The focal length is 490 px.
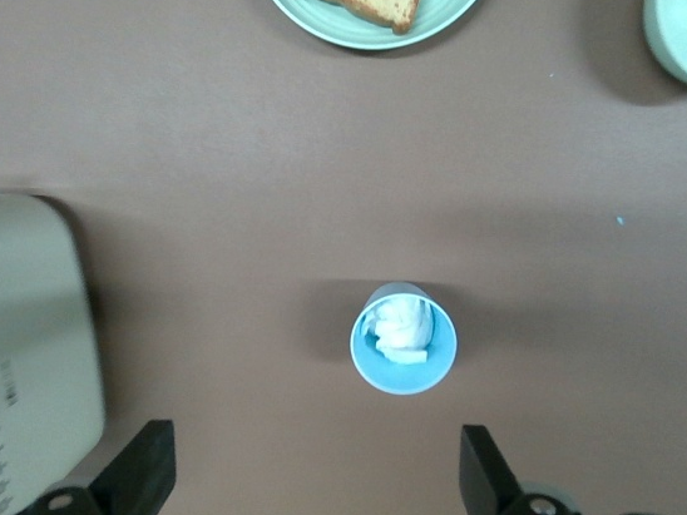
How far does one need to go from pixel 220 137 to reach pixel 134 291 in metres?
0.161

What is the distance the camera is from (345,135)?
1.334 feet

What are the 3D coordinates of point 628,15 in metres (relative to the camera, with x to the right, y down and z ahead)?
(0.222, -0.188, 0.376)

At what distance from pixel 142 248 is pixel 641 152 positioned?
43.3 cm

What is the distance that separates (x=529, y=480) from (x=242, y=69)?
0.454m

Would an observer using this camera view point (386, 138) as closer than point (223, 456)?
Yes

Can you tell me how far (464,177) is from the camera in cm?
40.7

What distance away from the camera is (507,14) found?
0.381m

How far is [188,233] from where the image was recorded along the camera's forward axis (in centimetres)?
43.0

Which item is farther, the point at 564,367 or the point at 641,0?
the point at 564,367

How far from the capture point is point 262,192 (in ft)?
1.376

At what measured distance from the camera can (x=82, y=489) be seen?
0.363 feet

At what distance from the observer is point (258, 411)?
45.8cm

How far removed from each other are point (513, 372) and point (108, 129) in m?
0.415

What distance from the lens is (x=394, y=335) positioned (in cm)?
39.5

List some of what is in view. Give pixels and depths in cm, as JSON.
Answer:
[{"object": "toaster", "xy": [13, 350], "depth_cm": 34.0}, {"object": "duller cup", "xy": [403, 340], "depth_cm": 39.4}]

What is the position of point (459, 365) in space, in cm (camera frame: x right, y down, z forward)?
(10.6, 9.8, 43.8)
